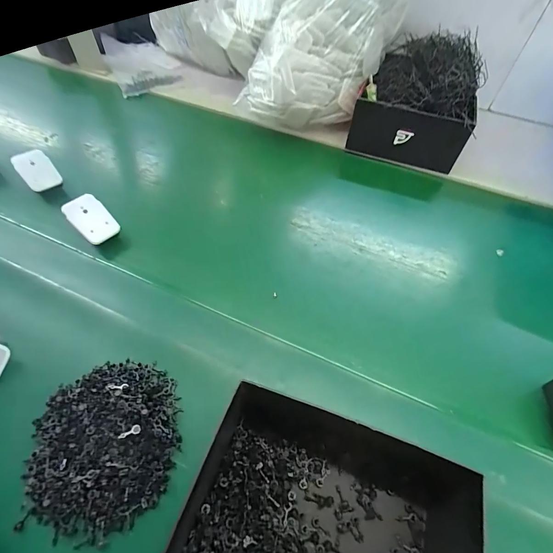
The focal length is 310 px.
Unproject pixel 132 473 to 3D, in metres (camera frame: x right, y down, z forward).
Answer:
(-0.123, 0.167, 0.267)

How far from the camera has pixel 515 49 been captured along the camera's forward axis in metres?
0.540

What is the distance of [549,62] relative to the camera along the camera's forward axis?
56.6 centimetres

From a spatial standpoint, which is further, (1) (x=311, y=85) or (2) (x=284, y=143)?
(2) (x=284, y=143)

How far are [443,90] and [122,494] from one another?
591 mm

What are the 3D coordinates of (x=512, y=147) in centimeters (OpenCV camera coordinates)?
(48.5, -26.5, 64.6)

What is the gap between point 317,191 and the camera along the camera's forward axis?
660mm

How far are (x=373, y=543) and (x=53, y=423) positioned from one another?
0.971 ft

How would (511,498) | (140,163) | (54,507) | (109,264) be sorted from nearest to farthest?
(54,507) → (511,498) → (109,264) → (140,163)

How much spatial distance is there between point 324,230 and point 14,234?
1.888 feet

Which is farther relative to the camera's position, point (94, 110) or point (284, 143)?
point (94, 110)

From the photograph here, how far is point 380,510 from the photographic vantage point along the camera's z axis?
265 millimetres

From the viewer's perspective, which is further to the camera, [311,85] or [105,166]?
[105,166]

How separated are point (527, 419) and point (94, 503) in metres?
0.419

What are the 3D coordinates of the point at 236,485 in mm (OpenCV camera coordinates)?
(-32, 170, 255)

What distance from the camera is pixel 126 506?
0.259 m

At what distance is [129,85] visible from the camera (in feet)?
2.028

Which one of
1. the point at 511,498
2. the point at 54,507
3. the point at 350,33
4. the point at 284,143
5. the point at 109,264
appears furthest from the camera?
the point at 284,143

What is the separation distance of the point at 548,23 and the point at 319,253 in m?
0.568

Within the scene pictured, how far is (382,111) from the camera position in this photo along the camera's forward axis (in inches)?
18.51

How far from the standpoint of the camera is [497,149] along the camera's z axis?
64.3cm

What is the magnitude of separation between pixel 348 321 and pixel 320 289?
0.408ft

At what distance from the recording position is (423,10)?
1.543 feet
